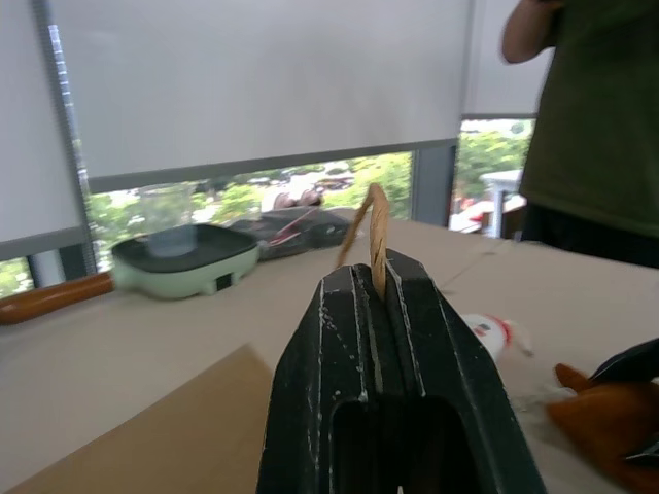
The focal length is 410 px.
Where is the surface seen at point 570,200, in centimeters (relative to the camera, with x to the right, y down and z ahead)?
(51.0, -9.7, 85.2)

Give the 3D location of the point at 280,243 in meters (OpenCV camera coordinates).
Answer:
(-0.074, -0.004, 0.615)

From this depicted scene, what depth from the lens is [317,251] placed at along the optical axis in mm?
671

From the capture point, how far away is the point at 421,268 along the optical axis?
3.14 inches

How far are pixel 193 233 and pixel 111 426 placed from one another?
0.34 metres

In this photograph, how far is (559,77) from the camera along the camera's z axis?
83.8cm

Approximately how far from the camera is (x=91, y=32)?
640 mm

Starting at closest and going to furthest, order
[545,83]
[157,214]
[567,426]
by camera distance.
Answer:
1. [567,426]
2. [157,214]
3. [545,83]

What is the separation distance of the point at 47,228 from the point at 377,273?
701mm

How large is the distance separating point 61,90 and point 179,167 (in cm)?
22.9

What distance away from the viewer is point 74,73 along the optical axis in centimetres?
63.6

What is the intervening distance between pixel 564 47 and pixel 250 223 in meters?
0.73

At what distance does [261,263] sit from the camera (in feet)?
2.04

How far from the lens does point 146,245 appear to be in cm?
57.3

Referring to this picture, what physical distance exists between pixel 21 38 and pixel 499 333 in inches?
28.01

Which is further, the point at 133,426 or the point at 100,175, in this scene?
the point at 100,175

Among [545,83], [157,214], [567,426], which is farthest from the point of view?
[545,83]

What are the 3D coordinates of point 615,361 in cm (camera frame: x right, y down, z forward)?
(20.7, 8.4, 29.0)

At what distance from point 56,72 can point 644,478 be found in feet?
2.63

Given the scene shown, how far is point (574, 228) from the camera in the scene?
86.3 centimetres

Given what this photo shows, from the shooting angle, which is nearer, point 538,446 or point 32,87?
point 538,446

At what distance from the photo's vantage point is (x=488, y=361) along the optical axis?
6.2 centimetres

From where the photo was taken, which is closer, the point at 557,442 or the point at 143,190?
the point at 557,442
